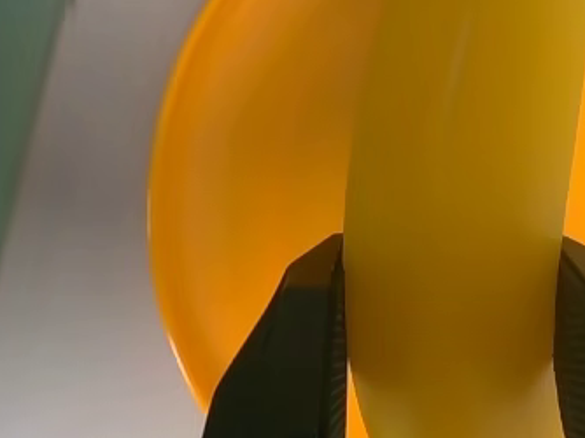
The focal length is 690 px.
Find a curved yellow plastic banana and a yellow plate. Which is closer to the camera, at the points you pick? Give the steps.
Curved yellow plastic banana: at (465, 128), depth ≈ 10.3 cm
Yellow plate: at (251, 151), depth ≈ 18.6 cm
Depths: 10.3 < 18.6
Closer: curved yellow plastic banana
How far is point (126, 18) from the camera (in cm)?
17.4
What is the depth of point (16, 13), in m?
0.163
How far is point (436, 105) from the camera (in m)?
0.103
